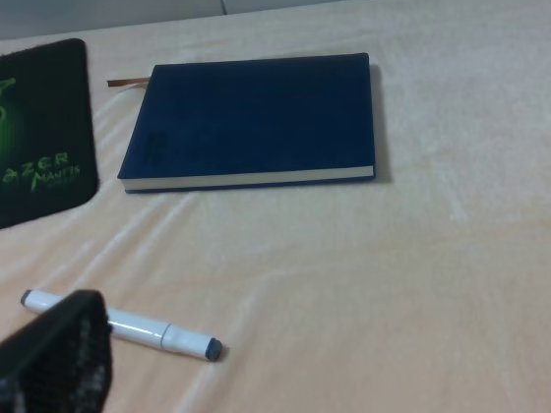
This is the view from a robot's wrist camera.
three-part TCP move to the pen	0.10 m left; 0.17 m down; 0.23 m forward.
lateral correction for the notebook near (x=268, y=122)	Left.
